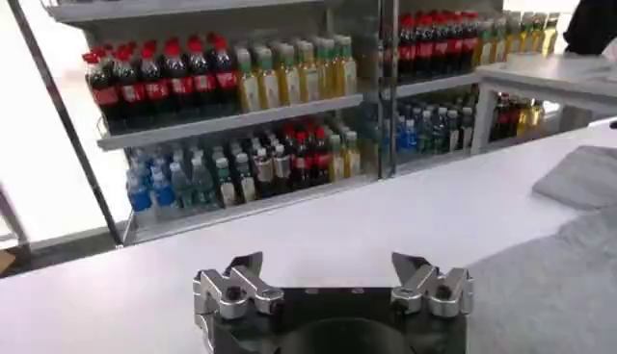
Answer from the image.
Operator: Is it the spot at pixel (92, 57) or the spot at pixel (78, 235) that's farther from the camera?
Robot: the spot at pixel (78, 235)
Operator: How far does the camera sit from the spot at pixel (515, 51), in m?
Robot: 1.347m
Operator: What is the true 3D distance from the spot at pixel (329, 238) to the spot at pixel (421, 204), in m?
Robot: 0.122m
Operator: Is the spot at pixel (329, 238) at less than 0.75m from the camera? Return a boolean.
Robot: true
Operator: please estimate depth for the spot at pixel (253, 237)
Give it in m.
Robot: 0.345m
